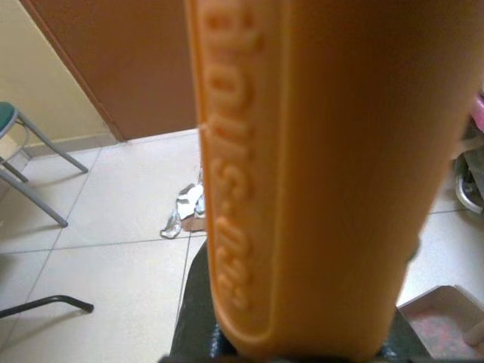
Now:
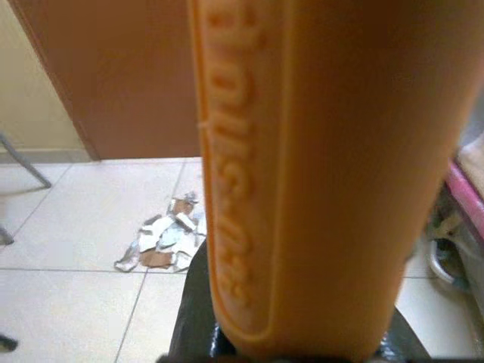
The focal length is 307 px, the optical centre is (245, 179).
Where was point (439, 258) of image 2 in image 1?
[467, 191]
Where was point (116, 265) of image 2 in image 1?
[161, 233]
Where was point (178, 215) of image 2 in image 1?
hidden
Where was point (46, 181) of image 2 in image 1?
[83, 166]
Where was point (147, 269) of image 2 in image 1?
[190, 234]
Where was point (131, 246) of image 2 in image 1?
[171, 216]
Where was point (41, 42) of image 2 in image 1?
[54, 34]
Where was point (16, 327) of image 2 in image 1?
[87, 294]
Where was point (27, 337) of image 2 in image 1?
[98, 301]
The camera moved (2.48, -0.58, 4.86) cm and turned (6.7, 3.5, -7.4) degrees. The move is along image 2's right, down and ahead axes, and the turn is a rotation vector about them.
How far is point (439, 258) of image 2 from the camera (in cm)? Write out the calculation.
Match in image 1: (467, 191)
Lens distortion: small
Without the rotation = (467, 191) rotated by (-6.7, -3.5, 7.4) degrees = (437, 253)
Shift in y = 253 - 258 = -5 px, too small to triangulate
Depth ≈ 82.2 cm
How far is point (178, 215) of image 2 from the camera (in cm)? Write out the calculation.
Match in image 1: hidden, so can't triangulate
Depth ≈ 108.0 cm
